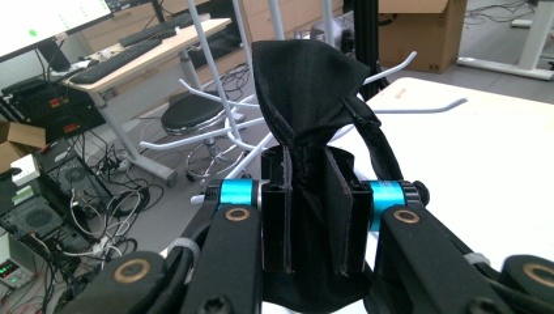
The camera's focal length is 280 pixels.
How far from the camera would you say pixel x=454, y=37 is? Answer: 185.2 cm
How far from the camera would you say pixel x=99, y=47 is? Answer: 200.1 cm
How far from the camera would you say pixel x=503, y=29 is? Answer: 225.9 cm
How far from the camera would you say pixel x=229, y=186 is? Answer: 8.6 cm
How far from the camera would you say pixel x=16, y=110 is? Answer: 207.6 cm
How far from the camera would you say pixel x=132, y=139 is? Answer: 211.8 cm
